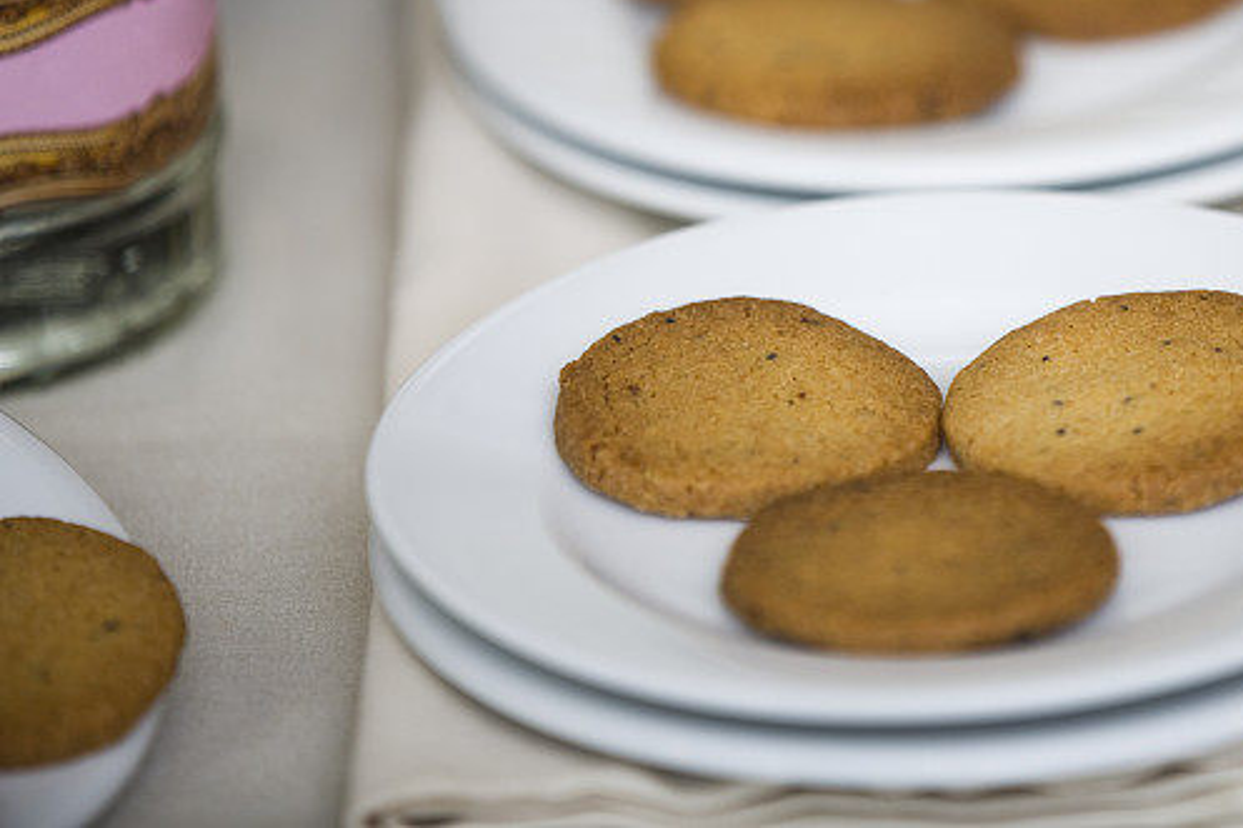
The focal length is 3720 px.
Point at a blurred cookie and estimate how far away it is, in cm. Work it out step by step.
Location: (919, 566)
Edges: (724, 571), (1114, 556)
Size in pixels = sqrt((1114 - 724)**2 + (571 - 556)**2) = 390 px
True size ~ 5.4 cm
Depth = focal length * true size / size in pixels = 3720 * 5.4 / 390 = 51.5 cm
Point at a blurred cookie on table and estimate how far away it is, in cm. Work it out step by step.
Location: (836, 58)
Edges: (654, 53), (1019, 61)
Size in pixels = sqrt((1019 - 654)**2 + (61 - 53)**2) = 365 px
True size ~ 6.6 cm
Depth = focal length * true size / size in pixels = 3720 * 6.6 / 365 = 67.3 cm
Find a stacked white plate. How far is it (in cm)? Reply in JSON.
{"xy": [999, 714], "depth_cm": 49.0}
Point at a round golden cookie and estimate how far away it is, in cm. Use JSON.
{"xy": [1141, 401], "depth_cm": 55.8}
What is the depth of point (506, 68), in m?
0.678
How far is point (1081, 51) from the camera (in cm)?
71.0
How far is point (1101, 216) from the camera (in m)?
0.612
